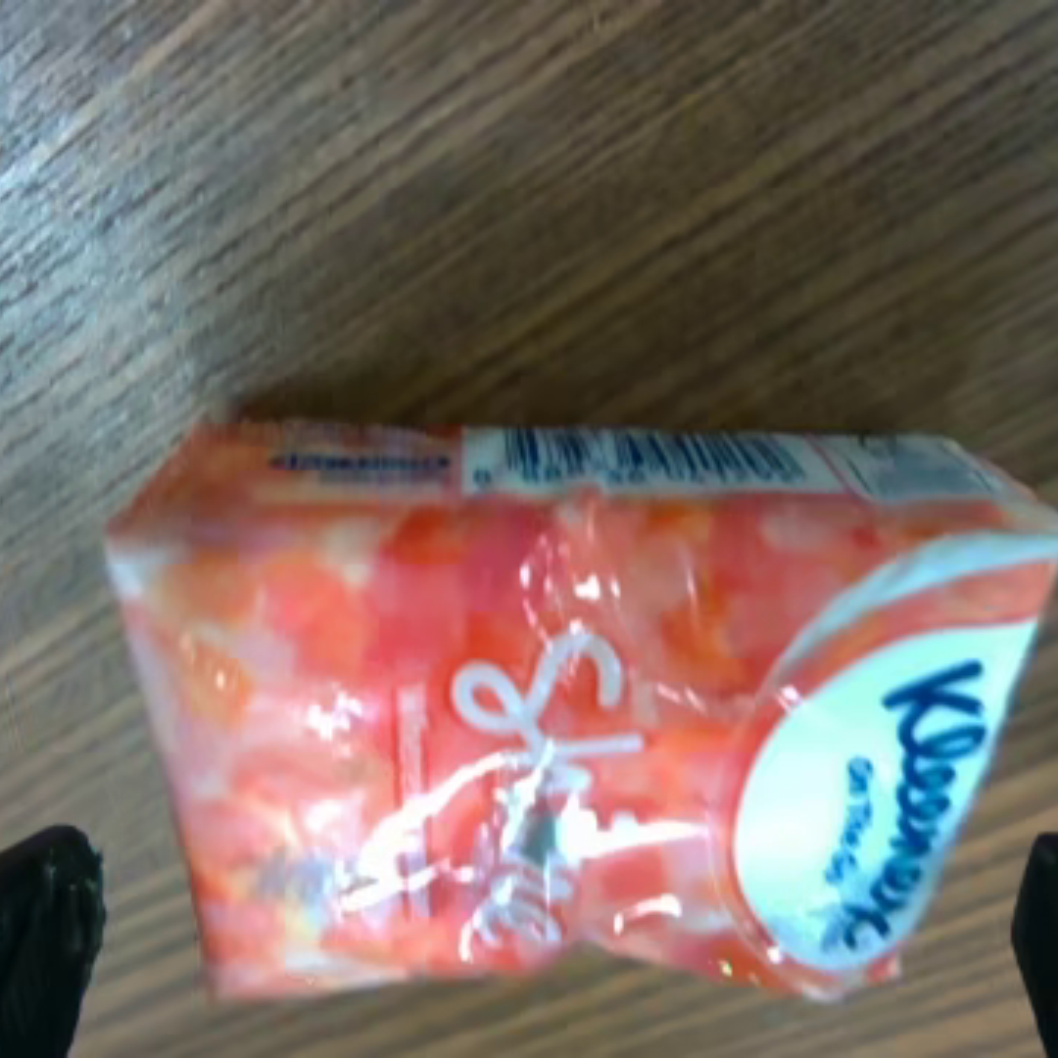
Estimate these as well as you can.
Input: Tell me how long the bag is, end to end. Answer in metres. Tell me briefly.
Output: Probably 0.068 m.
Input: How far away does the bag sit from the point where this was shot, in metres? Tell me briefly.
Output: It's 0.073 m away.
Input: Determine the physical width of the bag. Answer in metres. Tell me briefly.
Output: 0.045 m
